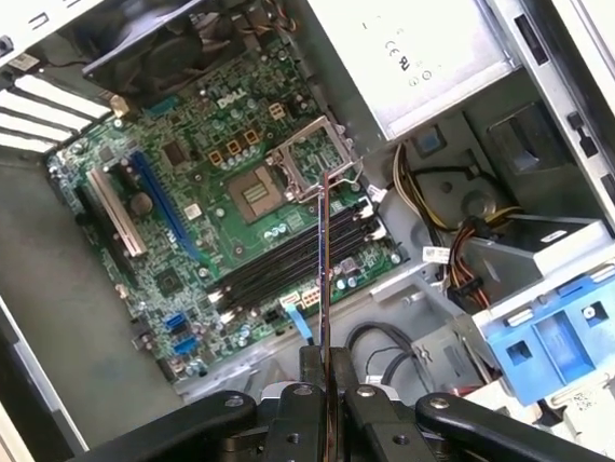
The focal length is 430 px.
Input: Estimate the distance between the camera and the spot at (318, 127).
A) 14.0 in
B) 7.8 in
Output: A) 14.0 in
Input: Estimate the distance between the camera and the spot at (358, 32).
A) 38.8 in
B) 9.0 in
C) 18.7 in
Output: B) 9.0 in
Input: Estimate the distance between the camera and the spot at (258, 108).
A) 14.7 in
B) 21.8 in
Output: A) 14.7 in
